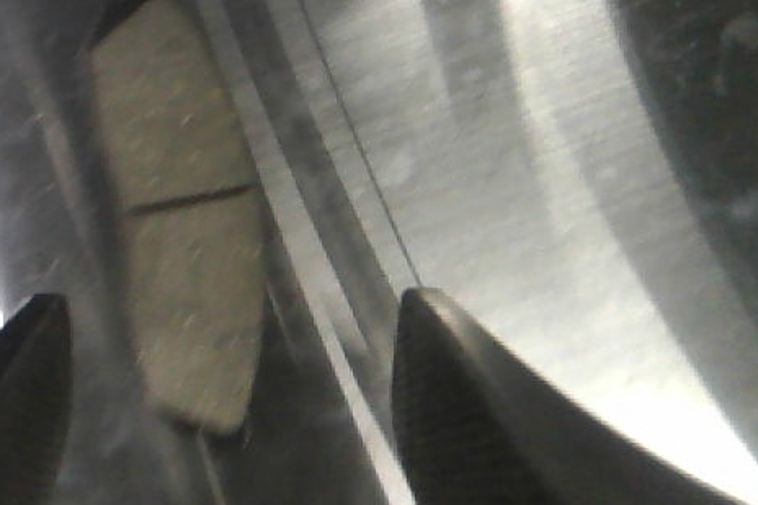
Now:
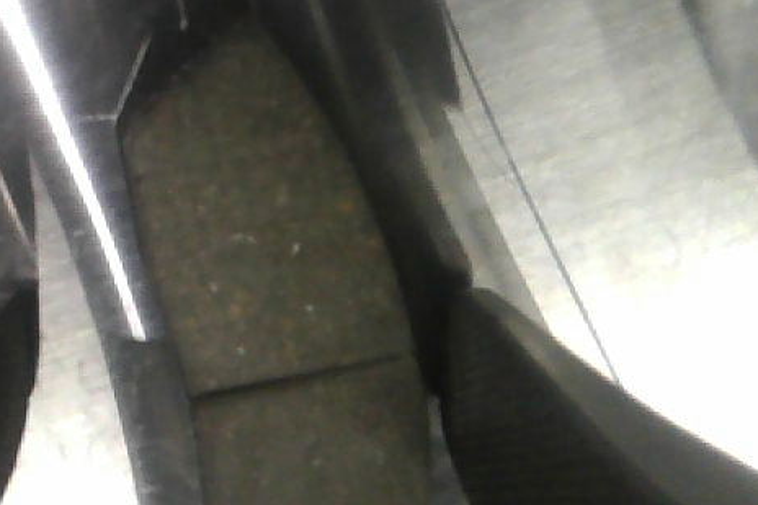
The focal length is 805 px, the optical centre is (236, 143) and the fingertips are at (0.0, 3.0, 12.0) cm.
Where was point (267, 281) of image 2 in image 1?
[169, 139]
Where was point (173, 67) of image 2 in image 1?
[120, 15]
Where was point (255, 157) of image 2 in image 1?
[164, 64]
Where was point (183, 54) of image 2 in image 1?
[126, 7]
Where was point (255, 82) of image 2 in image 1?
[166, 20]
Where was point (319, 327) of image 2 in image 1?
[199, 168]
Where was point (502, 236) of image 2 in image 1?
[319, 132]
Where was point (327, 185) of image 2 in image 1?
[204, 82]
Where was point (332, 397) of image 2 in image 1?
[206, 213]
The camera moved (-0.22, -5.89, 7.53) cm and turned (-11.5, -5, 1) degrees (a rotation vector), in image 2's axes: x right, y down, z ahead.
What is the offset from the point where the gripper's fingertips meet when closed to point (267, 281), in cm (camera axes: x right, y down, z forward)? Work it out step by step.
Same point in image 1: (169, 139)
Lens distortion: small
Corrected for the turn = (169, 139) rotated by (11.5, 5, -1) degrees = (237, -24)
Shift in y = -24 - 281 = -305 px
Pixels from centre = -24 - 143 = -167 px
Depth = (focal length * move down - pixels from centre * move ahead) / shift = (805 * (-5.89) - (-167) * 7.53) / (-305) = (-4741.45 - (-1257.51)) / (-305) = -3483.94 / (-305) = 11.4 cm
Right of the camera = (x - centre x) * depth / focal length = (267 - 236) * 11.4 / 805 = 0.4 cm
Down from the camera = (y - centre y) * depth / focal length = (281 - 143) * 11.4 / 805 = 2.0 cm
From the fingertips = (right, down, depth) - fingertips = (0.4, 2.0, 11.4) - (0.0, 3.0, 12.0) = (0.4, -1.0, -0.6) cm
Between the fingers? maybe
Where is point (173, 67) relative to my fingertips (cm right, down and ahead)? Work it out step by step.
Same point in image 1: (120, 15)
Lens distortion: small
Corrected for the turn = (120, 15) rotated by (11.5, 5, -1) degrees = (183, -155)
Shift in y = -155 - 67 = -222 px
Pixels from centre = -155 - 143 = -298 px
Depth = (focal length * move down - pixels from centre * move ahead) / shift = (805 * (-5.89) - (-298) * 7.53) / (-222) = (-4741.45 - (-2243.94)) / (-222) = -2497.51 / (-222) = 11.3 cm
Right of the camera = (x - centre x) * depth / focal length = (173 - 236) * 11.3 / 805 = -0.9 cm
Down from the camera = (y - centre y) * depth / focal length = (67 - 143) * 11.3 / 805 = -1.1 cm
From the fingertips = (right, down, depth) - fingertips = (-0.9, -1.1, 11.3) - (0.0, 3.0, 12.0) = (-0.9, -4.1, -0.7) cm
Between the fingers? no
